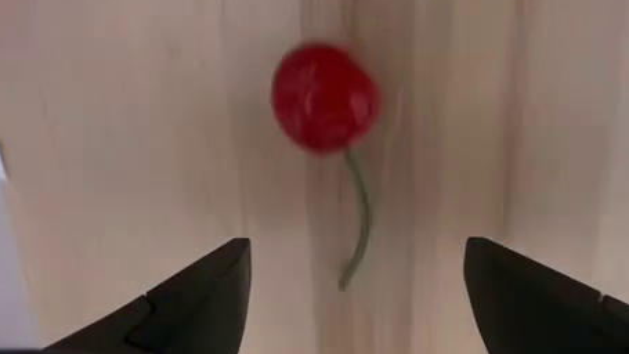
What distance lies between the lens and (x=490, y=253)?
0.096m

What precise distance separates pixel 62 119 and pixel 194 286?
0.240ft

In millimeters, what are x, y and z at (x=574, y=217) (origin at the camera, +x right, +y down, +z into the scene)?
(67, 10, 113)

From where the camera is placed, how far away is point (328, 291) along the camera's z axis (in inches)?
5.02

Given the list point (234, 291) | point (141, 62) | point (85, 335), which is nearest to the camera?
point (85, 335)

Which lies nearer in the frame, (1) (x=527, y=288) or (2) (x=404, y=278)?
(1) (x=527, y=288)

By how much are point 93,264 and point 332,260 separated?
71 mm

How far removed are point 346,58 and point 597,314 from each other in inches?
2.70

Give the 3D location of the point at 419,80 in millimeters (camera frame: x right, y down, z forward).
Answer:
(25, -23, 108)

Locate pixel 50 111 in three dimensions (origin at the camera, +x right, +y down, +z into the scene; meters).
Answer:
(-0.071, -0.018, 0.122)

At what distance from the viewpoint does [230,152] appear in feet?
0.391

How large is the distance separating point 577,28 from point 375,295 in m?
0.084

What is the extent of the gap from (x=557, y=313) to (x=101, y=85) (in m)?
0.115

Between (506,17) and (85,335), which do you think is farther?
(506,17)

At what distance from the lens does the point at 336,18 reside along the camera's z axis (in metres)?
0.106

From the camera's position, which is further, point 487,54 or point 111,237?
point 111,237

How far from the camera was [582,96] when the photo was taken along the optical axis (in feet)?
0.344

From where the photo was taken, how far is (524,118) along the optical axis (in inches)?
4.24

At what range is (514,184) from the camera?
0.370 ft

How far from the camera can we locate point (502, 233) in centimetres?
11.7

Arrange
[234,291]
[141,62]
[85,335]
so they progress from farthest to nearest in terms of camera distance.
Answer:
[141,62] > [234,291] > [85,335]

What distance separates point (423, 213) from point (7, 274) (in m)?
0.126

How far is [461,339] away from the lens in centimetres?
12.7
